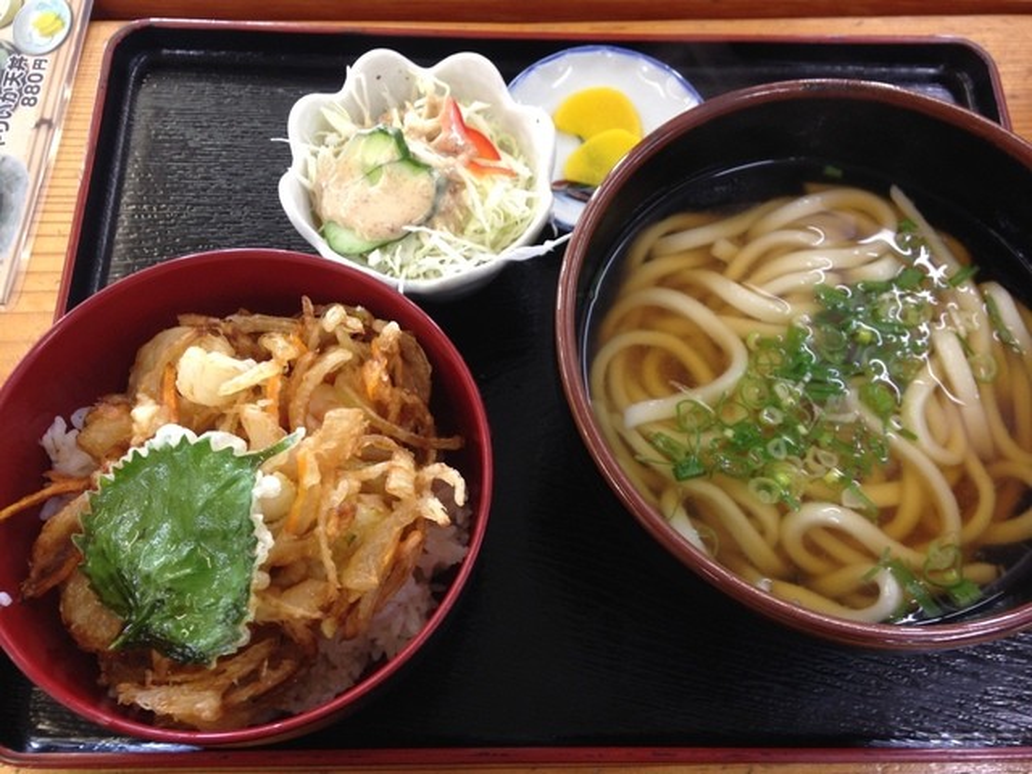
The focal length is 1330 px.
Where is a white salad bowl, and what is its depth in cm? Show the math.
Position in the image: (392, 91)
Endpoints: (289, 120), (550, 184)
Size in pixels = sqrt((550 - 289)^2 + (184 - 120)^2) = 269 px
True size: about 11.6 cm
Depth = focal length * true size / size in pixels = 1330 * 11.6 / 269 = 57.4 cm
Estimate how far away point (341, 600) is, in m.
0.449
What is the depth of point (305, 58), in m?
0.609
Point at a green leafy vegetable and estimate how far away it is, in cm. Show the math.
Position in the image: (178, 545)
Endpoints: (166, 655), (187, 431)
Size in pixels = sqrt((187 - 166)^2 + (655 - 431)^2) = 225 px
True size: about 7.3 cm
Depth = focal length * true size / size in pixels = 1330 * 7.3 / 225 = 43.2 cm
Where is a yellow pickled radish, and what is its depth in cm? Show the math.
Position in the image: (597, 113)
Endpoints: (552, 116), (637, 112)
Size in pixels = sqrt((637 - 552)^2 + (116 - 112)^2) = 85 px
True size: about 3.9 cm
Depth = focal length * true size / size in pixels = 1330 * 3.9 / 85 = 61.0 cm
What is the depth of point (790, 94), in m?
0.495
